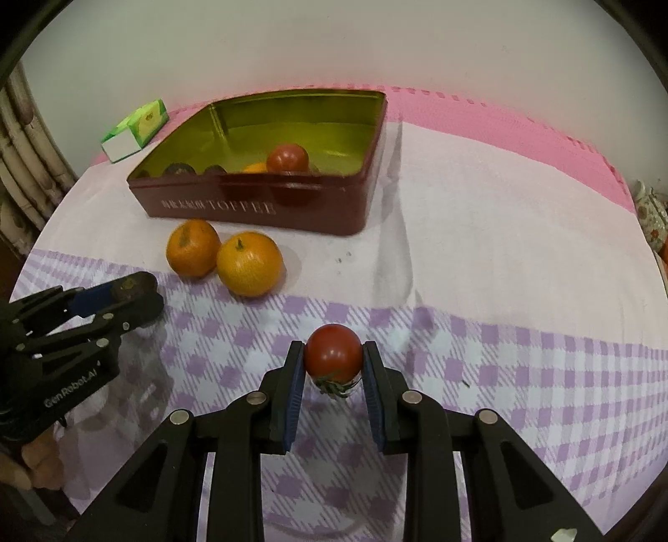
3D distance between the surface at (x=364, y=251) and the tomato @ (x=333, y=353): 8.8 cm
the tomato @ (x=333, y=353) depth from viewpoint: 10.7 cm
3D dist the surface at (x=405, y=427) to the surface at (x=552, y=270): 19.0 cm
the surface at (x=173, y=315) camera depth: 16.0 cm
